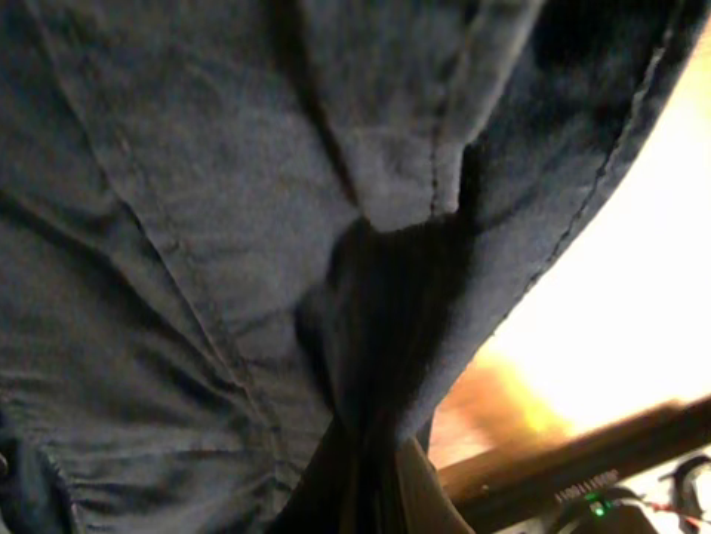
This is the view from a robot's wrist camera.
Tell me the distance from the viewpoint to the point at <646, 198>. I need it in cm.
23.1 cm
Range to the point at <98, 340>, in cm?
19.4 cm
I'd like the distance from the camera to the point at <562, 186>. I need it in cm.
18.8 cm
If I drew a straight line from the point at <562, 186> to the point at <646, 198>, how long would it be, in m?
0.075 m
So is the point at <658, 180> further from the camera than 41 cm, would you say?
nope
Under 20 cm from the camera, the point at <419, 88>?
yep
